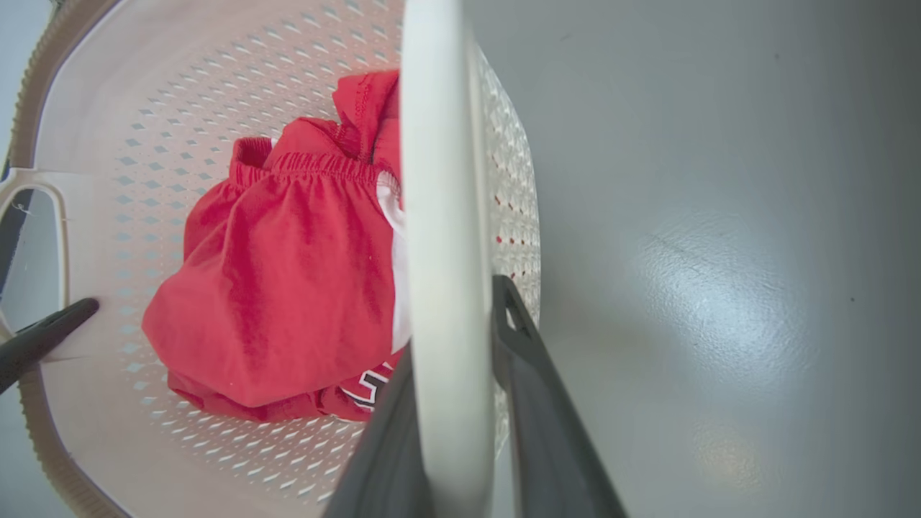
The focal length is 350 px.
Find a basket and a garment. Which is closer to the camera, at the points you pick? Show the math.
Basket: at (164, 76), depth: about 17.5 cm
Garment: at (276, 317), depth: about 15.4 cm
Depths: 15.4 < 17.5
Closer to the camera: garment
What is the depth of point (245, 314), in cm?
15.5
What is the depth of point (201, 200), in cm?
22.3
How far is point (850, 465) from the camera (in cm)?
13.5
